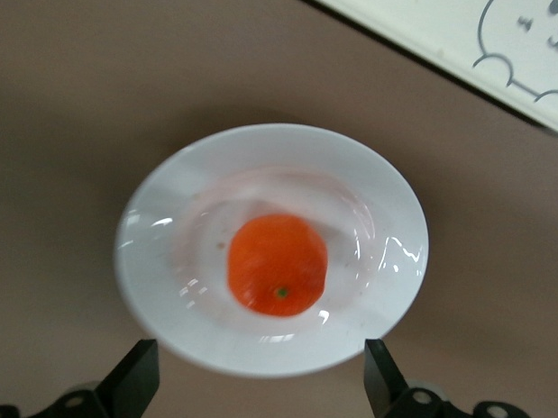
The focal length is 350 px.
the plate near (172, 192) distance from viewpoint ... 0.24 metres
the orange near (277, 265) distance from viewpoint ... 0.23 metres
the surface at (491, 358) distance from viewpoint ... 0.36 metres
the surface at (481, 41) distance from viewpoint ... 0.22 metres
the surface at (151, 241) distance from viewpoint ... 0.26 metres
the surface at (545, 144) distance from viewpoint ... 0.26 metres
